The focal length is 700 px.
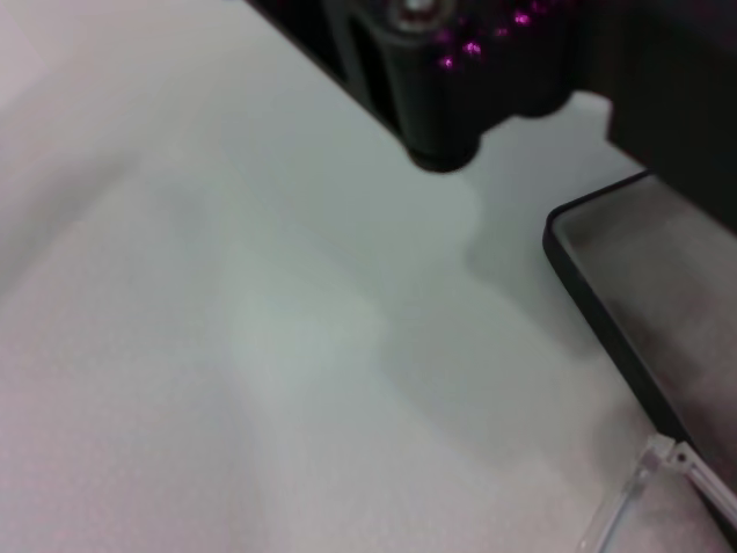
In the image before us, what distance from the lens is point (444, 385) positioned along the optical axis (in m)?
0.229

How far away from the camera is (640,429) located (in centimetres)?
21.7

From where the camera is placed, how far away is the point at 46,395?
0.244m

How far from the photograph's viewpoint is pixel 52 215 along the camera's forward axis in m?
0.278

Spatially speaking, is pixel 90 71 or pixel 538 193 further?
pixel 90 71

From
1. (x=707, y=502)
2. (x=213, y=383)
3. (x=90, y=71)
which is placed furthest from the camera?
(x=90, y=71)

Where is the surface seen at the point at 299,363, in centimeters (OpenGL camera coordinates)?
(-2.3, -2.9, -23.7)

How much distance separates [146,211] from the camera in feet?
0.900

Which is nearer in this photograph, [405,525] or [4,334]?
[405,525]

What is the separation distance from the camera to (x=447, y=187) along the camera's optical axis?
0.262 meters

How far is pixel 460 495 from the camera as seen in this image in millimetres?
213

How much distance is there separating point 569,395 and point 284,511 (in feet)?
0.316

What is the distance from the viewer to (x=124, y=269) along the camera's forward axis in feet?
0.865

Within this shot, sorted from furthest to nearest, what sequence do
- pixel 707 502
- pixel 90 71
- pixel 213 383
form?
1. pixel 90 71
2. pixel 213 383
3. pixel 707 502

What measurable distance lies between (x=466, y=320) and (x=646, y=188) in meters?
0.078

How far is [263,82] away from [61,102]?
8.7cm

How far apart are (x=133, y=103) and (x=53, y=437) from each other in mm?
141

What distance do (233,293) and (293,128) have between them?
0.075 meters

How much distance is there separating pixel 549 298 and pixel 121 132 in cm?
18.5

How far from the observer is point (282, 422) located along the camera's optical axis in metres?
0.229

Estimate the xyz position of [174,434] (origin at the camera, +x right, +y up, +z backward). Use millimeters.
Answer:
(-64, -52, -233)

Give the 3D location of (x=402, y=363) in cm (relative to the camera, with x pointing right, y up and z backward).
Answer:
(1.1, -2.9, -23.3)

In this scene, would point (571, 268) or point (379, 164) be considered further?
point (379, 164)
